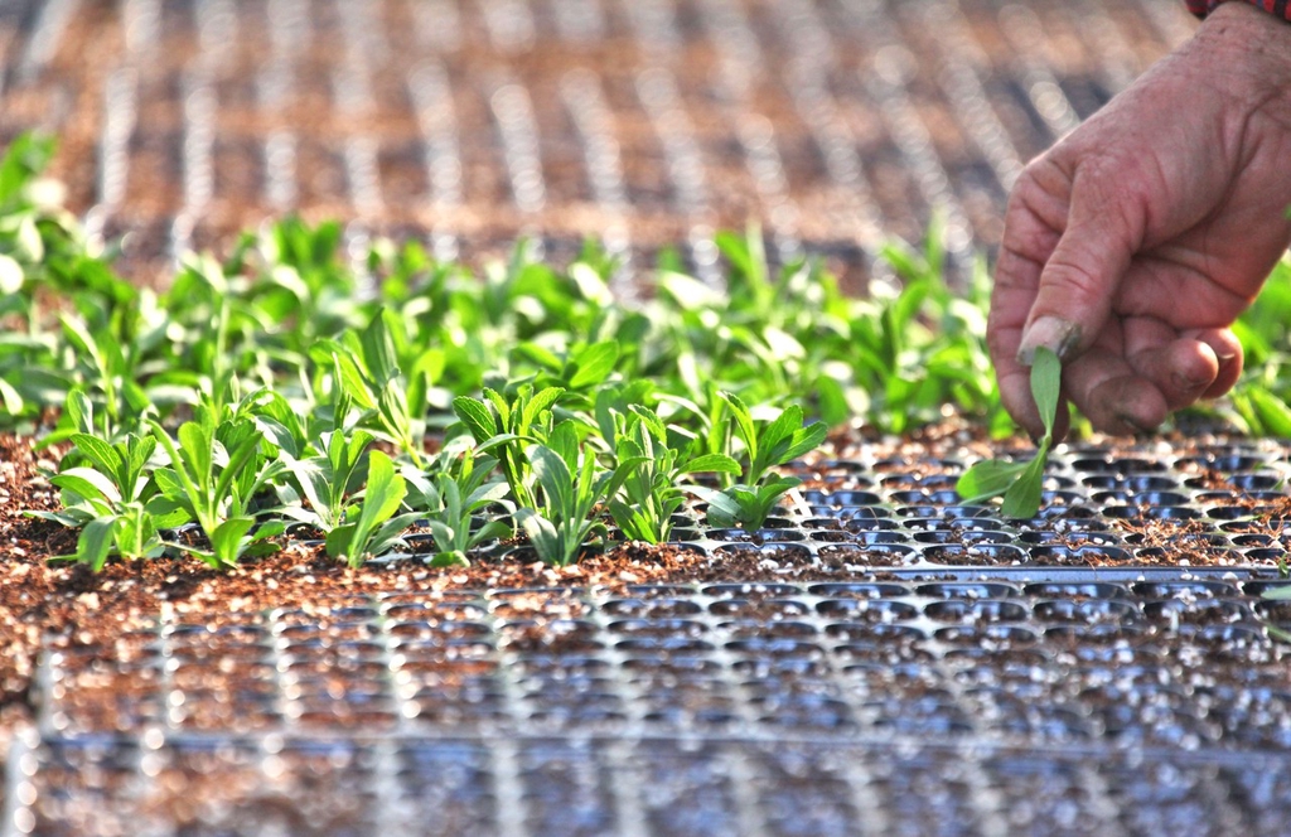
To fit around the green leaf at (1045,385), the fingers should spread 0.4 inches.
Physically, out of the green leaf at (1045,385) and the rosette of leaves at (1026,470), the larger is the rosette of leaves.
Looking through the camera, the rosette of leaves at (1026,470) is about 28.3 inches away.
